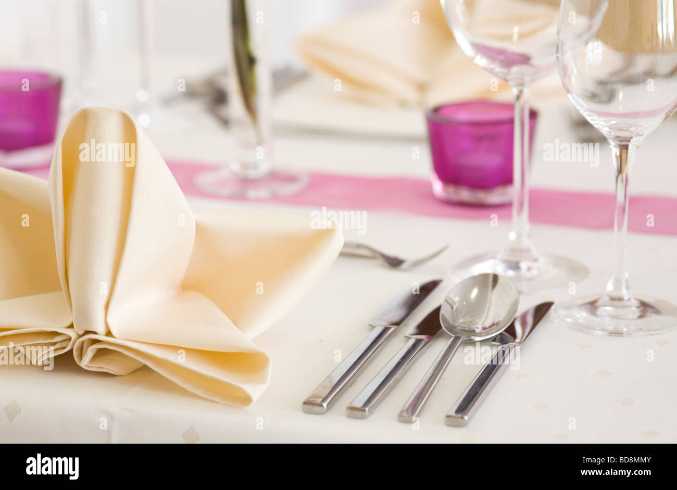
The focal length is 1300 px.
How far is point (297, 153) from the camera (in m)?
1.045
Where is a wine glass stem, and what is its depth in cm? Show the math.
Location: (521, 178)
Edges: (521, 85), (521, 259)
Apparent span = 259 - 85 = 174 px
Physical span: about 10.2 cm
Distance from the camera = focal length * physical span / apparent span = 1300 * 10.2 / 174 = 76.2 cm
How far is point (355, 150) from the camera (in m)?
1.052
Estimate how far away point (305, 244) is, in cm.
65.1
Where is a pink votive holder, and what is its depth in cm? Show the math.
Location: (473, 151)
Edges: (471, 203), (476, 100)
Apparent span = sqrt((476 - 471)^2 + (203 - 100)^2) = 103 px
Physical span: about 7.0 cm
Distance from the camera = focal length * physical span / apparent span = 1300 * 7.0 / 103 = 88.3 cm
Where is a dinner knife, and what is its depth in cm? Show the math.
Location: (367, 347)
Edges: (307, 413), (437, 279)
Apparent span = sqrt((437 - 307)^2 + (413 - 279)^2) = 187 px
Physical span: about 8.9 cm
Distance from the camera = focal length * physical span / apparent span = 1300 * 8.9 / 187 = 61.9 cm
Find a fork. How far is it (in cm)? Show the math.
Location: (385, 258)
Edges: (342, 250), (443, 251)
Apparent span = sqrt((443 - 342)^2 + (251 - 250)^2) = 101 px
Physical span: about 6.0 cm
Distance from the camera = focal length * physical span / apparent span = 1300 * 6.0 / 101 = 77.2 cm
